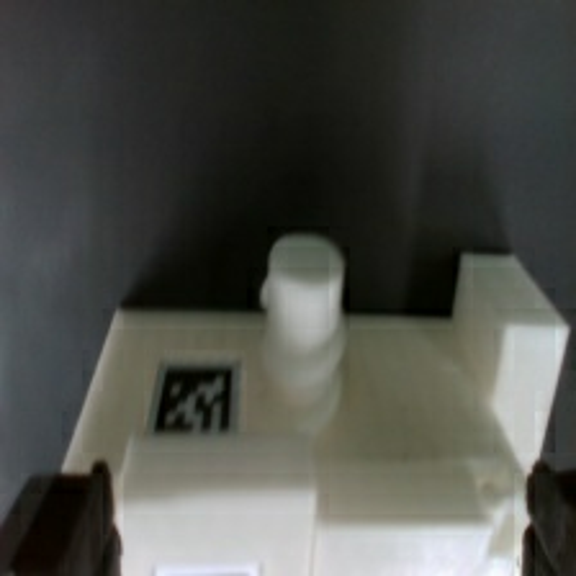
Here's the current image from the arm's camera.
Tell me how far into the scene the spot at pixel (471, 348) sits, measured from the camera.
13.9 cm

depth from camera for the spot at pixel (42, 29)
11.6 cm

depth of the spot at pixel (37, 291)
13.5 cm

From the camera's viewpoint, is the spot at pixel (250, 464) closer in than the spot at pixel (70, 289)? Reply YES or NO.
YES

Guess how far the spot at pixel (127, 47) is from the lens.
11.9 cm

Find the depth of the spot at pixel (129, 42).
11.9 cm

How much distance lies between the spot at pixel (42, 29) and the spot at pixel (129, 42), point to point?
2.4 cm

